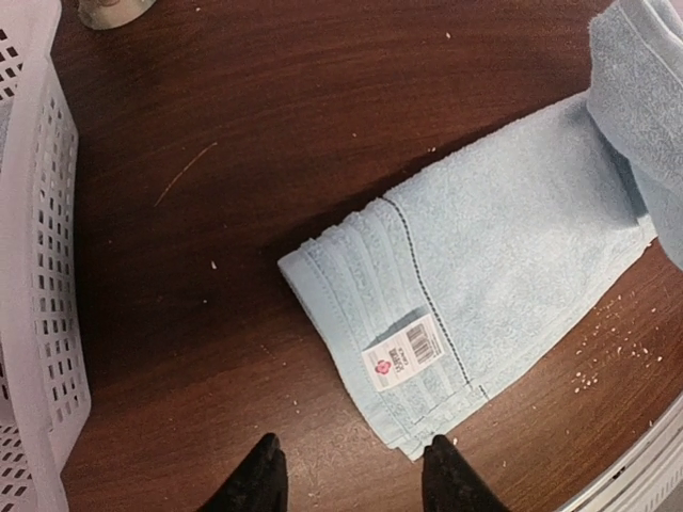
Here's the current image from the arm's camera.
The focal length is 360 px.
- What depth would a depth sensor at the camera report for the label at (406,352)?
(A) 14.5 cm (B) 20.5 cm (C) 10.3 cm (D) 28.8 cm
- B
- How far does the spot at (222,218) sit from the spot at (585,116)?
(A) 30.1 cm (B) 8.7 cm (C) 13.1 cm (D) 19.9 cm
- A
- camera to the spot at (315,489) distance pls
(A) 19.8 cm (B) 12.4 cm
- A
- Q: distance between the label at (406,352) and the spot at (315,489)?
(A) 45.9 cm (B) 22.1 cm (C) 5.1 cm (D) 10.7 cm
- D
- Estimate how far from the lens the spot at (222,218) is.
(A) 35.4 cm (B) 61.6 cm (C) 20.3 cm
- C
